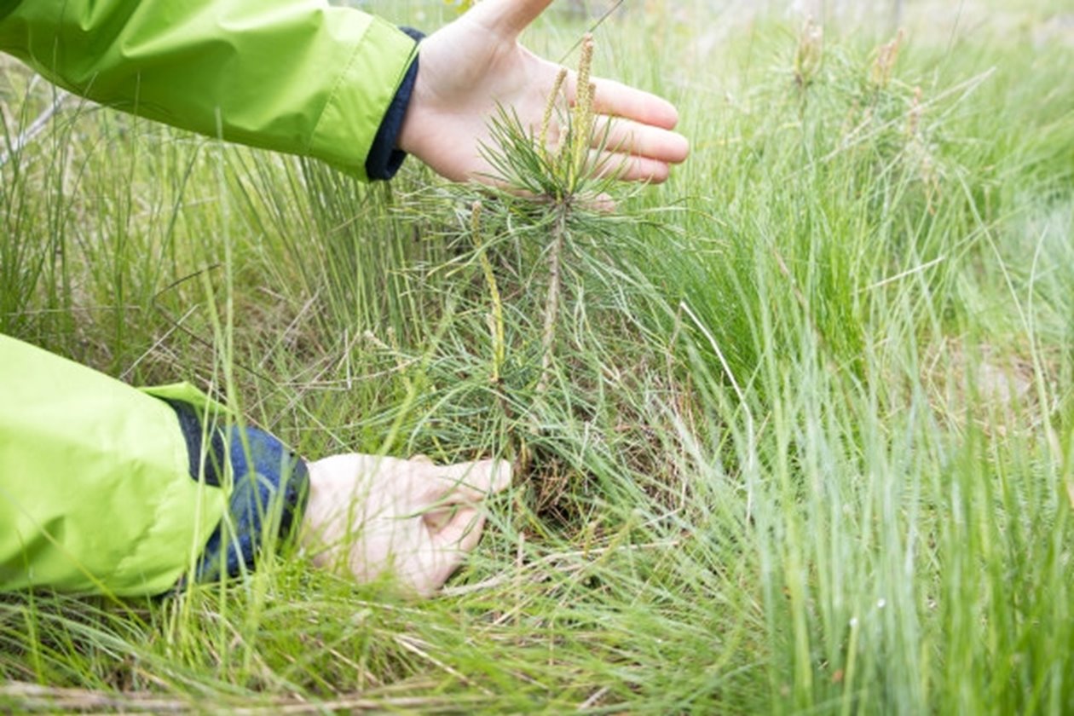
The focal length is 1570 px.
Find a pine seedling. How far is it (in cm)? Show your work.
Position in the image: (542, 245)
Edge pixels: (520, 467), (587, 36)
Apparent size = √((587 − 520)² + (467 − 36)²) = 436 px
True size ≈ 27.9 cm
Depth = focal length × true size ÷ apparent size = 1570 × 27.9 ÷ 436 = 100.5 cm
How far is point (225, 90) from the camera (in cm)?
106.4
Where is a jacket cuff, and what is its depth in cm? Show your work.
Position in the image: (251, 489)
Edge pixels: (230, 427), (251, 569)
Apparent size = √((251 − 230)² + (569 − 427)²) = 144 px
True size ≈ 8.4 cm
Depth = focal length × true size ÷ apparent size = 1570 × 8.4 ÷ 144 = 91.6 cm
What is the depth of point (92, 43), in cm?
105.8
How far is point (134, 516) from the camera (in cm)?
88.3
